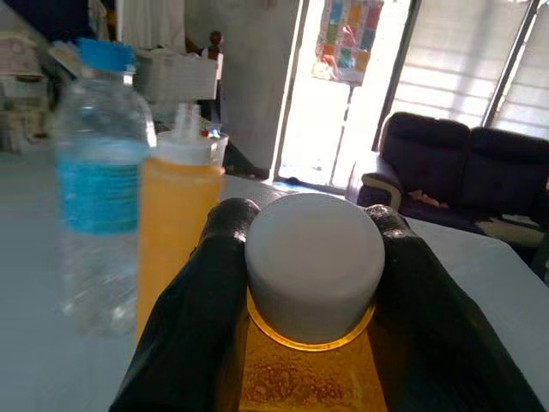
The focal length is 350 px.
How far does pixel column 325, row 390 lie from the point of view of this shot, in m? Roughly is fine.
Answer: I'd estimate 0.09 metres.
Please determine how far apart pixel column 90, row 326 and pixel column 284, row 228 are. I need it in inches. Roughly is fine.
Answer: Somewhere around 10 inches.
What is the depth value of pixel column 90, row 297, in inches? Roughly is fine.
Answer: The camera is 10 inches from pixel column 90, row 297.
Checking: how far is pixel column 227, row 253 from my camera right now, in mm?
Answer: Around 67 millimetres.
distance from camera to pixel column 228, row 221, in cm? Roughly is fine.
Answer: Somewhere near 8 centimetres.
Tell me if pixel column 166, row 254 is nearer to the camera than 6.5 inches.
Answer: no
